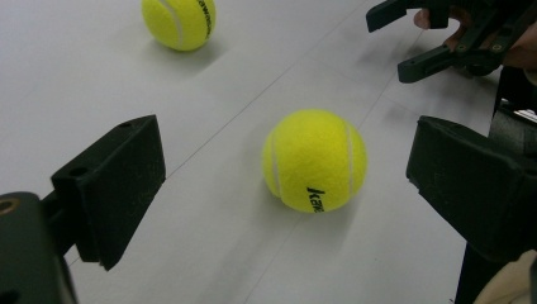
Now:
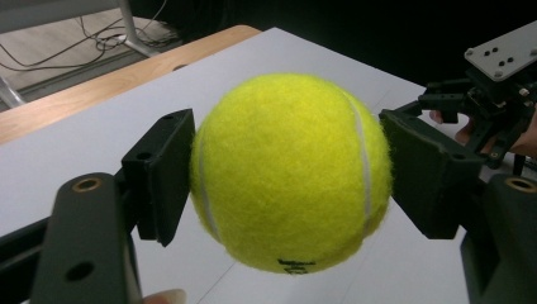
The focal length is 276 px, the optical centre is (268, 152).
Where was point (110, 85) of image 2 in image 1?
out of view
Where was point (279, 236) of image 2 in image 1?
moved
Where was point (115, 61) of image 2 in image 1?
out of view
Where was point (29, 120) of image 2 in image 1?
out of view
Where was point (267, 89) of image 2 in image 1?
moved
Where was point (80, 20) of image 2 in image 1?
out of view
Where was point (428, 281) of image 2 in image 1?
[397, 207]
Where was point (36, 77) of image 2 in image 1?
out of view
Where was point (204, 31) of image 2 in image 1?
out of view
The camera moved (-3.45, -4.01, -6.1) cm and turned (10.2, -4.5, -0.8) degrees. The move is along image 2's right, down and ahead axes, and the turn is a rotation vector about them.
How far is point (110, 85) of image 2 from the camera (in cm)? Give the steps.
Match in image 1: out of view, so can't triangulate
Depth by eye: about 46.1 cm
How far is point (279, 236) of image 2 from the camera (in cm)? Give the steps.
Match in image 1: it moved, so can't triangulate
Depth by eye: about 6.5 cm
